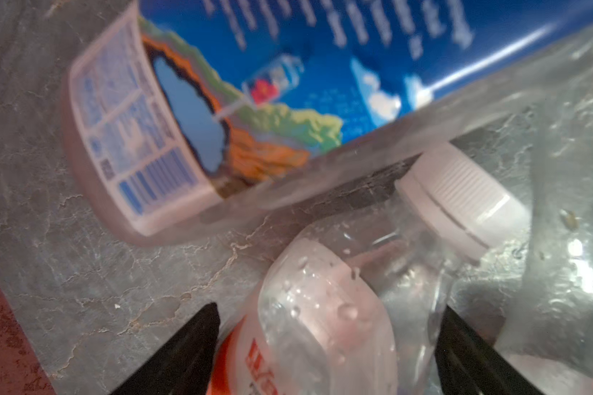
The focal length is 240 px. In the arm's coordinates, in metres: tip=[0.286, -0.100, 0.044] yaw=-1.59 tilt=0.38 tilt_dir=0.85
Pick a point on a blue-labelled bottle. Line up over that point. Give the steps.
Blue-labelled bottle: pixel (318, 57)
Spot straight below the gripper: (341, 265)
Error right in the image ≈ 0.009 m (measured parallel to the ground, though from here the point appears left of the landing spot)
Error up in the image ≈ 0.080 m
Image right, in the arm's axes = (cos(yaw), sin(yaw)) = (cos(-1.59), sin(-1.59)) = (-0.019, -1.000)
Image up, in the arm's axes = (-sin(yaw), cos(yaw)) = (1.000, -0.019)
Move = error right × image right + error up × image up = 0.009 × (-0.019, -1.000) + 0.080 × (1.000, -0.019) = (0.080, -0.011) m
New position = tip + move = (0.286, -0.100) + (0.080, -0.011) = (0.366, -0.111) m
Length of the move = √(0.080² + (-0.011)²) = 0.081 m
Lined up to begin with (within 0.02 m)? 0.081 ≥ 0.02, so no
